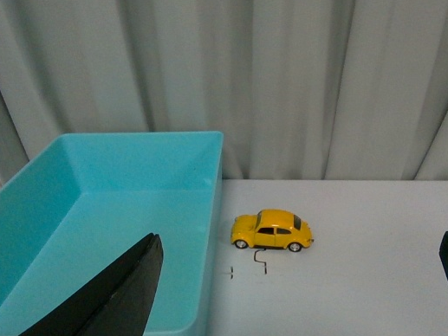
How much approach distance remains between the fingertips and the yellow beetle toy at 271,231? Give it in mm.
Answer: ~258 mm
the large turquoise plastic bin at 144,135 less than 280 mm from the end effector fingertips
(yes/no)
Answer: No
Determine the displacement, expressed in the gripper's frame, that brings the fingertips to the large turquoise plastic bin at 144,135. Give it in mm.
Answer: 183 mm to the left / 146 mm down / 378 mm forward
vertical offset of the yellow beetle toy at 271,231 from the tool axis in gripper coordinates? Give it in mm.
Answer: 223 mm down
